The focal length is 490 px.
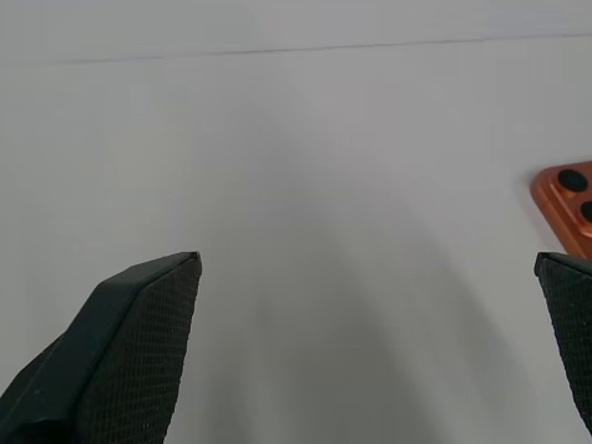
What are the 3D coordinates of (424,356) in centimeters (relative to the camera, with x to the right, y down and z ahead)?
(4.5, 4.7, 17.0)

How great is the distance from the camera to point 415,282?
0.19 metres

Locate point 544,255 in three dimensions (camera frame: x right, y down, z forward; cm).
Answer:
(5.1, 0.7, 9.9)

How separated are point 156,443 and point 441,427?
0.348ft

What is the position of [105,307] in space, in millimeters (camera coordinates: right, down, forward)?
(-27, 12, 72)

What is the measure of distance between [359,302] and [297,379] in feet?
0.13

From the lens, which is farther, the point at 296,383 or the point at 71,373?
the point at 296,383

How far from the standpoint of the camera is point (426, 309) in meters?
0.18

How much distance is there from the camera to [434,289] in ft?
0.62

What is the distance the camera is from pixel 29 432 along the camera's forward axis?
0.185 ft

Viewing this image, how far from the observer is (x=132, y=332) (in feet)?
0.23

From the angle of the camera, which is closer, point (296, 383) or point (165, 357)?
point (165, 357)

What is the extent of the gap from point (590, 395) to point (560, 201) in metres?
0.15

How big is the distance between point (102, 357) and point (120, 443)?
12 mm

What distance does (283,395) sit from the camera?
0.16 m

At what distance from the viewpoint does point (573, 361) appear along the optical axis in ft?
0.28

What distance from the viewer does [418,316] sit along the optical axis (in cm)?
18.1

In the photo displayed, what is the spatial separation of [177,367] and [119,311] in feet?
0.08

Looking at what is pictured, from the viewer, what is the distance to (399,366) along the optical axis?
16.8 cm

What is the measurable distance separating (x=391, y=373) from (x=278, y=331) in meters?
0.04
